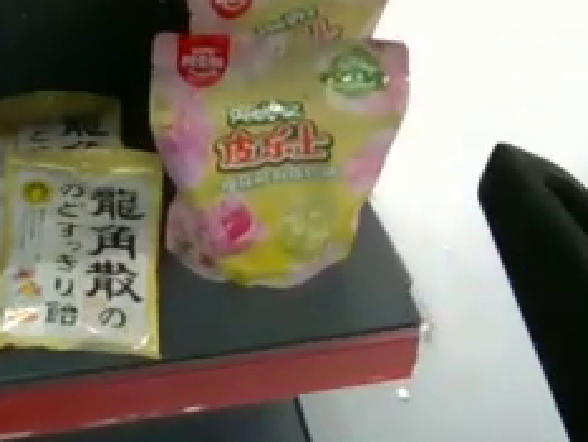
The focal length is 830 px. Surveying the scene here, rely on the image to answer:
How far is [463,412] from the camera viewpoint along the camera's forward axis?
1159 millimetres

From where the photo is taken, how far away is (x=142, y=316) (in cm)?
61.9

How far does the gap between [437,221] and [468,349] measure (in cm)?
20.7

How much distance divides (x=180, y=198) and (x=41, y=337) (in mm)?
146

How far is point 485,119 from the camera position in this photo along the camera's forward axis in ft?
4.805

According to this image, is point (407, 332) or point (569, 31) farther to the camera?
point (569, 31)

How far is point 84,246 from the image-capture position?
0.638 meters

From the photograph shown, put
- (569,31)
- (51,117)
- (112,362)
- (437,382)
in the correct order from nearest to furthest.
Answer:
(112,362)
(51,117)
(437,382)
(569,31)

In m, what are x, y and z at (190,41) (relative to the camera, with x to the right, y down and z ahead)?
(-0.069, -0.120, 0.559)

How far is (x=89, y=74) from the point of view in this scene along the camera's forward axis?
0.762 m

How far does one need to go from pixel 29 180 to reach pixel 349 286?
272 mm

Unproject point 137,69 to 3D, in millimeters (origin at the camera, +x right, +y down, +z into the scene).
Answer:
(-146, -142, 775)

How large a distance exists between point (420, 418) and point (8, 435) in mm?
670

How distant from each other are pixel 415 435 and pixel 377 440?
5.0 cm

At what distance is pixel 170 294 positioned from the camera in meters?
0.651

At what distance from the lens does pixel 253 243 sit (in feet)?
2.088

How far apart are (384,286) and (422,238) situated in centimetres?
61.5

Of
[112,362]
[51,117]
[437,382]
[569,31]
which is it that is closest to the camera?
[112,362]

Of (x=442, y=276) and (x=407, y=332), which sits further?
(x=442, y=276)

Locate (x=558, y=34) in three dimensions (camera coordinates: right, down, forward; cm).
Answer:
(43.8, -31.9, 155.7)

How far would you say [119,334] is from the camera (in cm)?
60.4

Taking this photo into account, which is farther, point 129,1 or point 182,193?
point 129,1

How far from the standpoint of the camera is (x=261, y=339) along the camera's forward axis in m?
0.643
